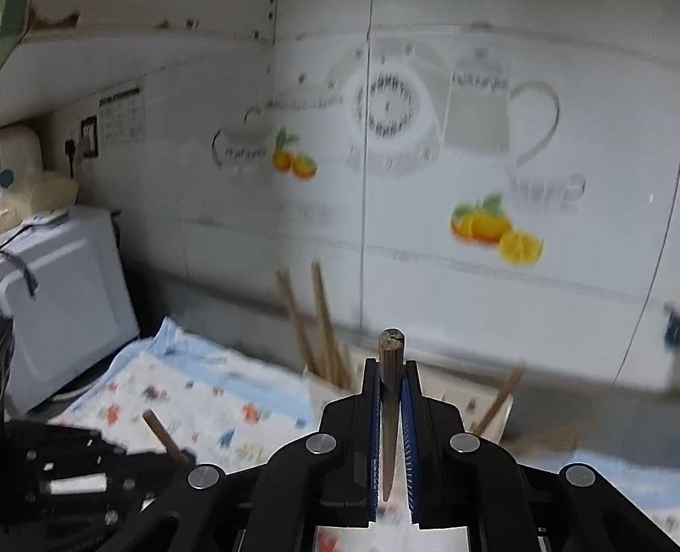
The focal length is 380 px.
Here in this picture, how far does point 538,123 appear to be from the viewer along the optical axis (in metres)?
0.300

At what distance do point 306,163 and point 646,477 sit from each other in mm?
602

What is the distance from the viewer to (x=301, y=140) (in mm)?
426

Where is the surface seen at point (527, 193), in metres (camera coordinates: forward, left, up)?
(0.332, -0.183, 0.082)

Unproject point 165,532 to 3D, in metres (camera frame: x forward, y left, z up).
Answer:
(0.052, 0.034, -0.046)

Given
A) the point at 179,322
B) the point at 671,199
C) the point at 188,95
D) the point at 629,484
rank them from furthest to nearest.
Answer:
the point at 179,322
the point at 188,95
the point at 629,484
the point at 671,199

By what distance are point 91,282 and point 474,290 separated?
587mm

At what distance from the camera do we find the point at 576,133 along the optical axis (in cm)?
28.6

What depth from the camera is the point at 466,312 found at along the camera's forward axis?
1.356ft

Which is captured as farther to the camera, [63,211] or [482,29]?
[63,211]

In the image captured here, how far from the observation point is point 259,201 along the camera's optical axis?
1.607 feet

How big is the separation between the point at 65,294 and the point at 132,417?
0.225m

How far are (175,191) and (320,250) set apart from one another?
0.281 meters

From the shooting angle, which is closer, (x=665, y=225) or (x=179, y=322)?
(x=665, y=225)

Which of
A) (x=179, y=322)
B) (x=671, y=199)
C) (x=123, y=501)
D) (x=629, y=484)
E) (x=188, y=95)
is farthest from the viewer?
(x=179, y=322)

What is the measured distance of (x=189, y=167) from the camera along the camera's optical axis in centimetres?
52.8

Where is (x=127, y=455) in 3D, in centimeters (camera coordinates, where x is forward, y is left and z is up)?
(18.5, 13.4, -10.8)

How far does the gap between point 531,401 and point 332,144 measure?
1.242ft

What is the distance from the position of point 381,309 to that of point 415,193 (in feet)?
0.505

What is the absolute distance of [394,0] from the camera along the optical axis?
312mm

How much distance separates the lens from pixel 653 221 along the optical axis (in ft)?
0.900

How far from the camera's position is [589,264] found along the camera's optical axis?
0.325 metres
